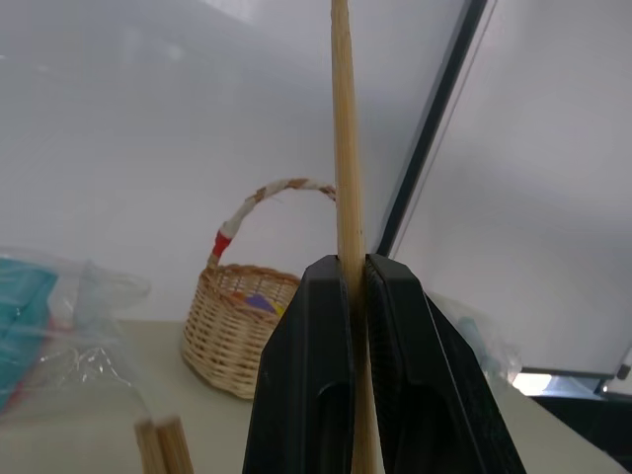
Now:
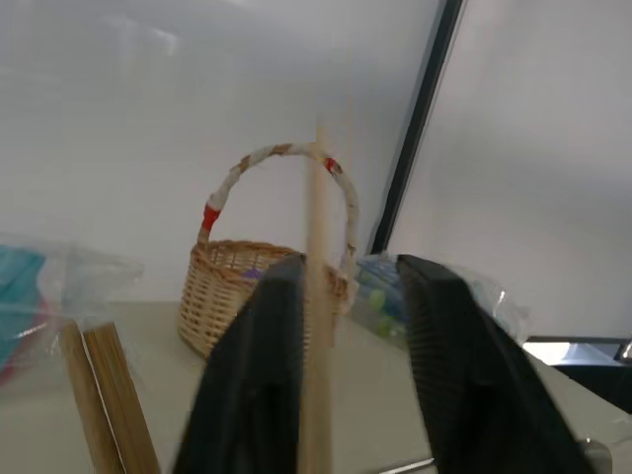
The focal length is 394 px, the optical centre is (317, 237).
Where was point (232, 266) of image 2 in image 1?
[236, 289]
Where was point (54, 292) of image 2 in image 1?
[64, 310]
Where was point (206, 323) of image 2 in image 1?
[212, 350]
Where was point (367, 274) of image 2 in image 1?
hidden
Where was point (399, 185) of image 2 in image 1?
[400, 214]
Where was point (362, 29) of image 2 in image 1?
[376, 64]
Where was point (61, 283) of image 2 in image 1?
[73, 303]
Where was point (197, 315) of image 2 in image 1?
[203, 341]
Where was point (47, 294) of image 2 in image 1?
[60, 314]
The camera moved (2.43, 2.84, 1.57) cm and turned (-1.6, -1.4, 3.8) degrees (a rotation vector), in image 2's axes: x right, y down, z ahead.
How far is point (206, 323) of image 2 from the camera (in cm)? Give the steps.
Same point in image 1: (212, 350)
Lens distortion: small
Without the rotation = (212, 350) rotated by (1.6, 1.4, -3.8) degrees = (230, 344)
Parallax in x = 230 - 206 = 24 px
Pixels from centre = 230 - 317 = -87 px
Depth = (focal length * move right - pixels from centre * move ahead) / parallax = (394 * 2.43 - (-87) * 1.57) / 24 = (957.42 - (-136.59)) / 24 = 1094.01 / 24 = 45.6 cm
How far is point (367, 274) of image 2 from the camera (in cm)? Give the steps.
Same point in image 1: hidden, so can't triangulate
Depth ~ 71.0 cm
